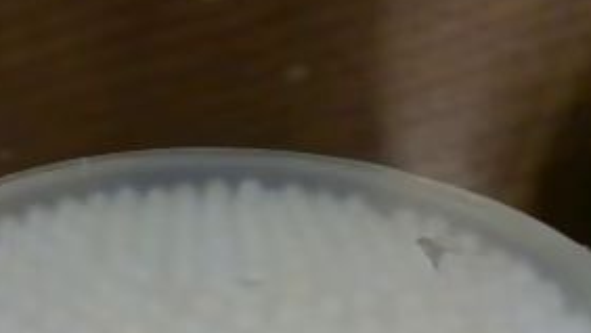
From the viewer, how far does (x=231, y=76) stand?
11.4 centimetres

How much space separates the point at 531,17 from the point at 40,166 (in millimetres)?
85

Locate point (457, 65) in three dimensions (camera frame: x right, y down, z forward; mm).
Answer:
(27, -16, 119)

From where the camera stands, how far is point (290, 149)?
0.389 feet

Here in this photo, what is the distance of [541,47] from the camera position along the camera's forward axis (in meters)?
0.121

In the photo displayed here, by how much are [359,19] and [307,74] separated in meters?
0.012

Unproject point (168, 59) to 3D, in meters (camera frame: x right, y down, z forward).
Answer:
(-0.021, -0.017, 0.111)

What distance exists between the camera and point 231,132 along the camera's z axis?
4.57 inches

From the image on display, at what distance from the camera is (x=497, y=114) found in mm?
123

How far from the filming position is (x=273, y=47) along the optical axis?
4.47 inches

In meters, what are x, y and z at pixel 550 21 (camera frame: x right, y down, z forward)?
(0.041, -0.023, 0.120)

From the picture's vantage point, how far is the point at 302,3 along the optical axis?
11.2 cm

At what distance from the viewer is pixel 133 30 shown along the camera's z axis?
0.109 meters

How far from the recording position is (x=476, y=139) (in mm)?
124

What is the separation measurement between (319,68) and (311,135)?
11 mm
